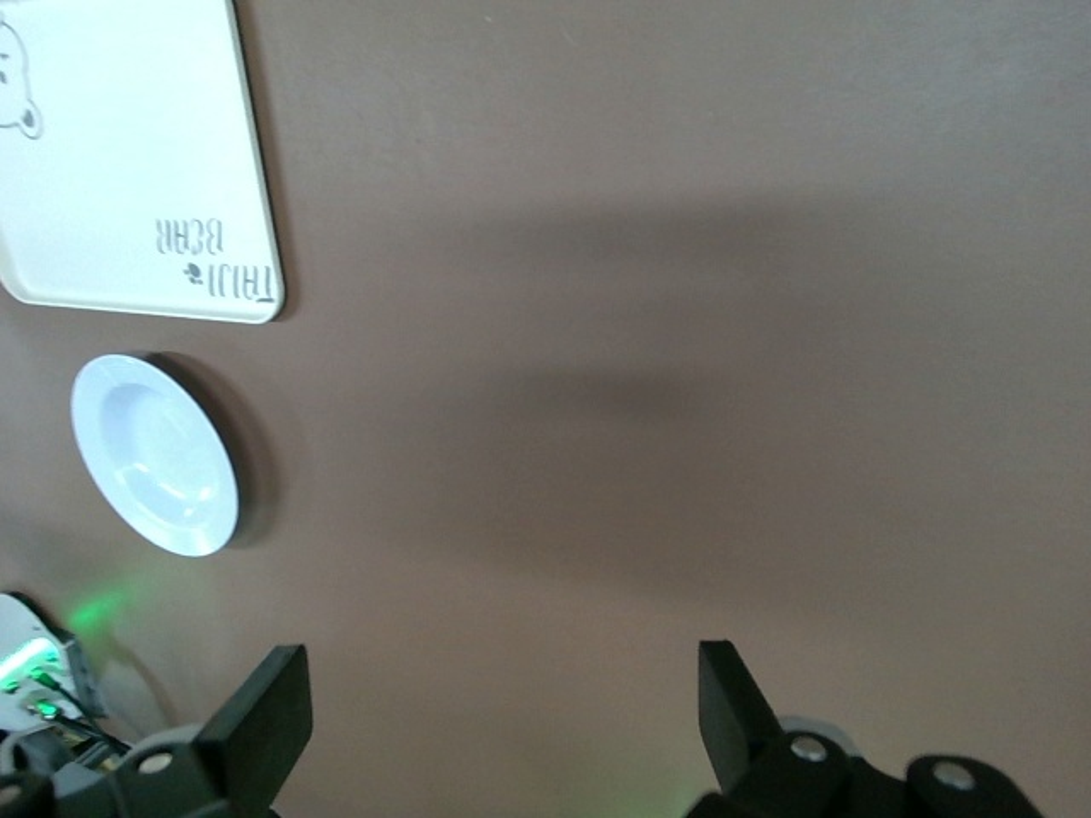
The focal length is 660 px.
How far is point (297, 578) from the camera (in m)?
0.69
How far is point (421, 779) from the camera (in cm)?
72.8
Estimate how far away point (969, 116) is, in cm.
32.8
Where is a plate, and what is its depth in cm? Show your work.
Pixel: (152, 452)
Opposite edges: (92, 362), (217, 549)
Apparent size = √((217 - 92)² + (549 - 362)²) = 225 px
Physical size ≈ 21.7 cm
Distance = focal length × physical size / apparent size = 660 × 21.7 / 225 = 63.7 cm
